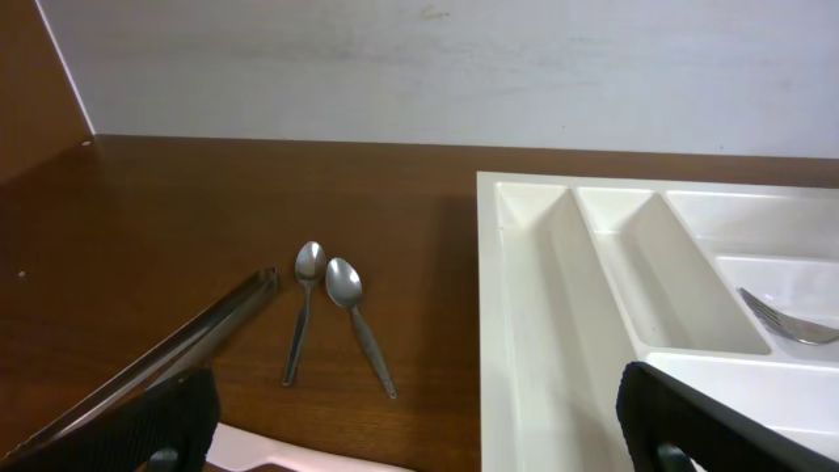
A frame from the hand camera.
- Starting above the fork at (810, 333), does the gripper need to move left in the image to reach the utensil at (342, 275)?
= yes
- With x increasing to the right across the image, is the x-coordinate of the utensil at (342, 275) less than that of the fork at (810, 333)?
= yes
